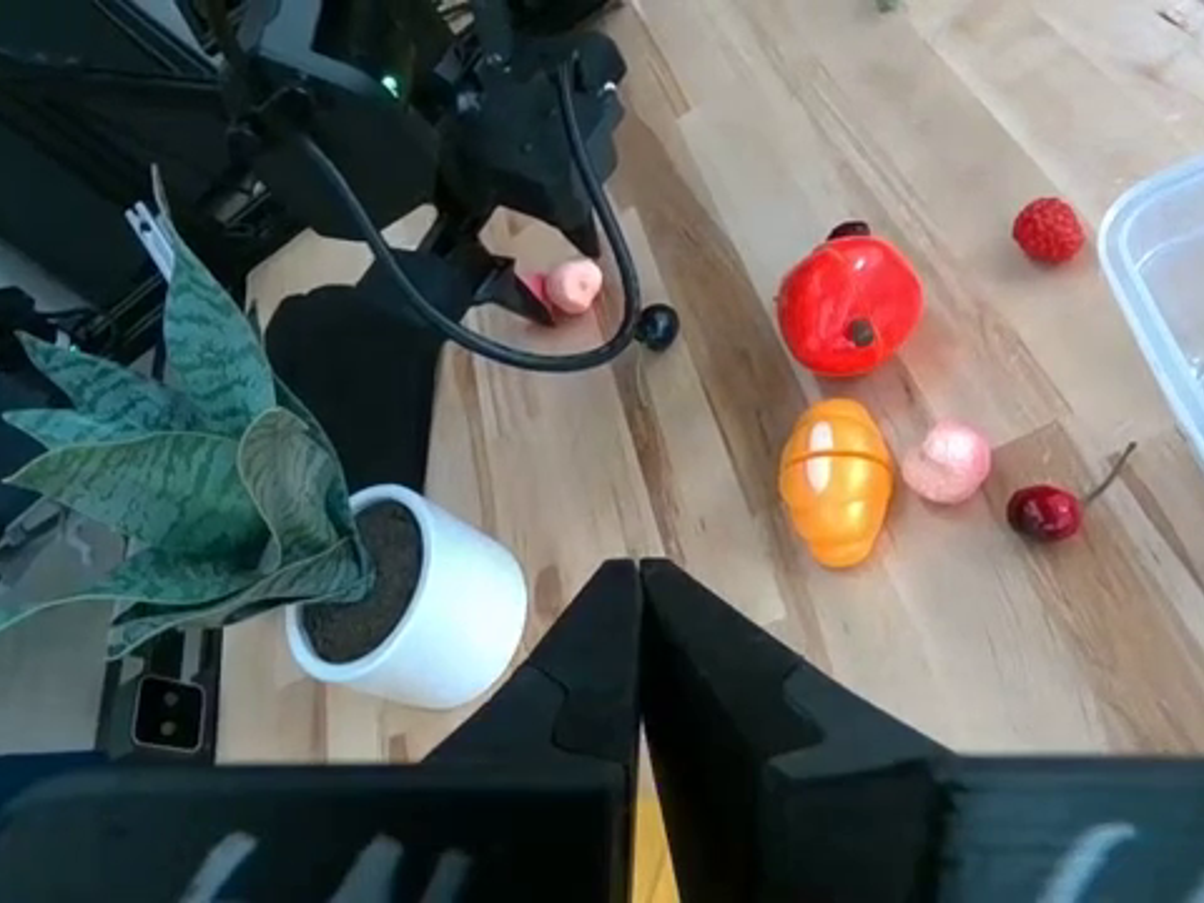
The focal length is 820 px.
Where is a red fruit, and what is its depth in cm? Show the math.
Location: (1049, 237)
Edges: (1025, 208), (1072, 254)
Span in the image = sqrt((1072 - 1025)^2 + (254 - 208)^2) = 66 px
Real span: about 2.7 cm
Depth = focal length * real span / span in the image = 820 * 2.7 / 66 = 33.5 cm
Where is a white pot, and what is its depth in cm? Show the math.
Location: (437, 663)
Edges: (367, 690), (462, 525)
Span in the image = sqrt((462 - 367)^2 + (690 - 525)^2) = 190 px
Real span: about 8.7 cm
Depth = focal length * real span / span in the image = 820 * 8.7 / 190 = 37.5 cm
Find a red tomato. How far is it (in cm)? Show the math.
Location: (849, 302)
Edges: (797, 358), (899, 255)
Span in the image = sqrt((899 - 797)^2 + (358 - 255)^2) = 145 px
Real span: about 5.9 cm
Depth = focal length * real span / span in the image = 820 * 5.9 / 145 = 33.4 cm
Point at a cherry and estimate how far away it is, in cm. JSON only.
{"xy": [1044, 505], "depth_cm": 28.9}
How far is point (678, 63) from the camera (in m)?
0.55
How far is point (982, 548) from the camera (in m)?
0.31
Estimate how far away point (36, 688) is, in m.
2.30
